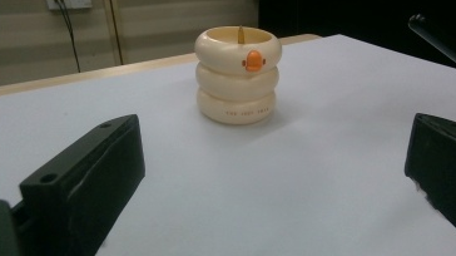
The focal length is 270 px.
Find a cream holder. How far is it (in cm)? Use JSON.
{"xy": [236, 72], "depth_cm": 29.0}
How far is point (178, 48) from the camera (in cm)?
166.5
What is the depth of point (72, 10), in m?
1.233
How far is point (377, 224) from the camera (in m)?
0.217
